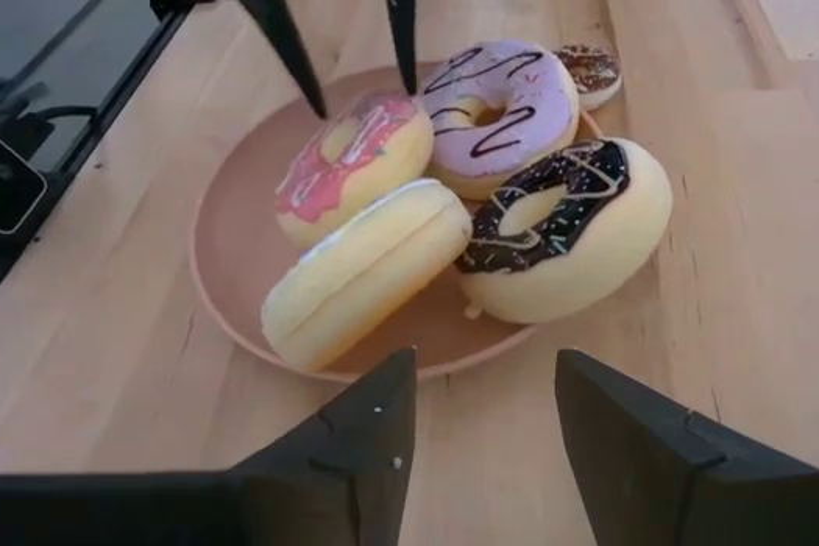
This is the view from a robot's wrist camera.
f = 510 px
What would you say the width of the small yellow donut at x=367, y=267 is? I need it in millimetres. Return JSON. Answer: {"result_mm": 29}
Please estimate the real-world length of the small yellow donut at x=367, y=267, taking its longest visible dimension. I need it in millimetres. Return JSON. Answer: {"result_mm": 76}
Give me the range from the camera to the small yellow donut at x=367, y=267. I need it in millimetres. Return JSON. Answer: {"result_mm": 143}
